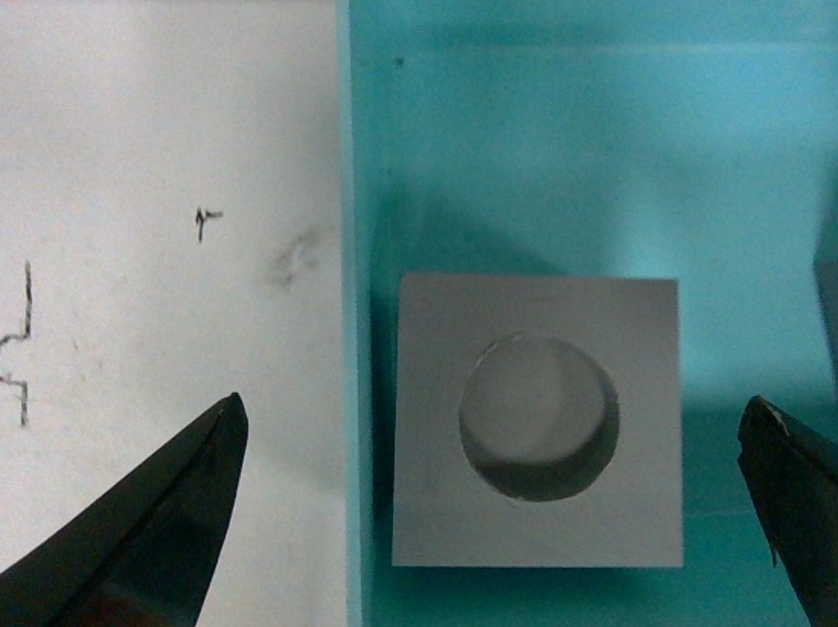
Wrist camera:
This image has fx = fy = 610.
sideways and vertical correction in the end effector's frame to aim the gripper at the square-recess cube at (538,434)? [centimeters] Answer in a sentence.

The in-plane displacement from the gripper axis to the square-recess cube at (538,434) amounts to 2.8cm to the right and 7.2cm down.

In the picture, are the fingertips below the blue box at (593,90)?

Yes.

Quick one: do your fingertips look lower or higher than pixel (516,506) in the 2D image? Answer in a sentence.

The fingertips are higher in the 2D image.

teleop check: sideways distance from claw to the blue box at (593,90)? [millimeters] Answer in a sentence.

I need to move sideways to line up with the blue box at (593,90), and the move is 70mm to the right.

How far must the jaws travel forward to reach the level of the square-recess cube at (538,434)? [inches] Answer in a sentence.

Depth-wise, along the approach, the square-recess cube at (538,434) lies in front of the fingers by 2.6in.

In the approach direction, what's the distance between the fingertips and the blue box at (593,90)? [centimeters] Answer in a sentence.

Only counting the approach direction, the blue box at (593,90) is forward of the fingertip plane by 20.8cm.

